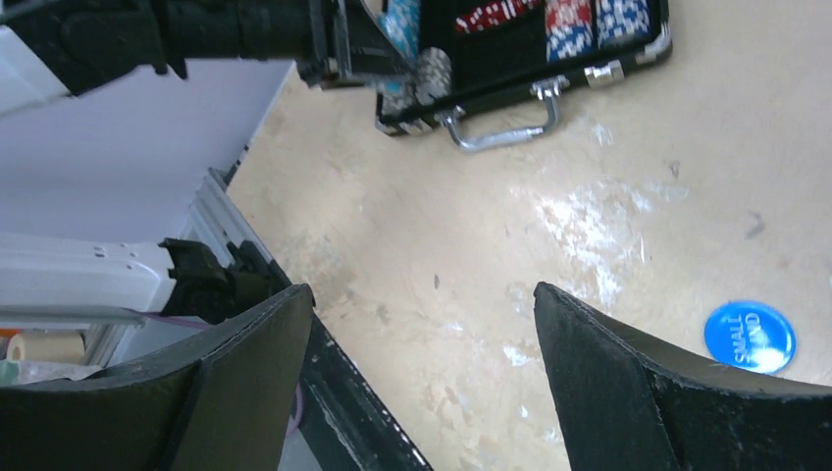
the blue disc horizontal offset from tool tip ... right by 23 cm
sideways alignment to the case handle ... right by 11 cm
the blue disc camera distance ... 29 cm
the case handle forward separation from the gripper tips along the tool axis ... 28 cm
